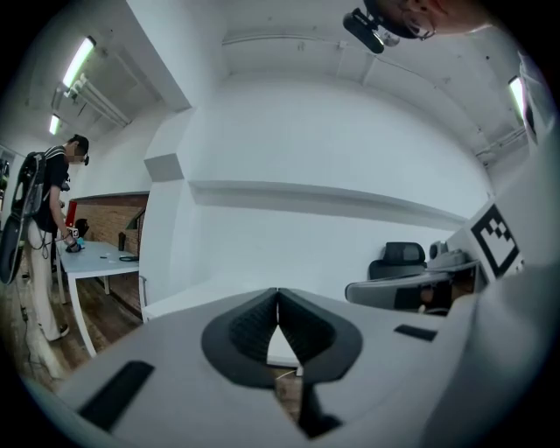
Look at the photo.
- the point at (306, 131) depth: 90.8 centimetres.
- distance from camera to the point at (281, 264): 92.2 centimetres.
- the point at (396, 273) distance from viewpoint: 77.9 centimetres.
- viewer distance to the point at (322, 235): 94.5 centimetres.
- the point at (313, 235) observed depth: 94.7 centimetres.
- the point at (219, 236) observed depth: 96.8 centimetres.
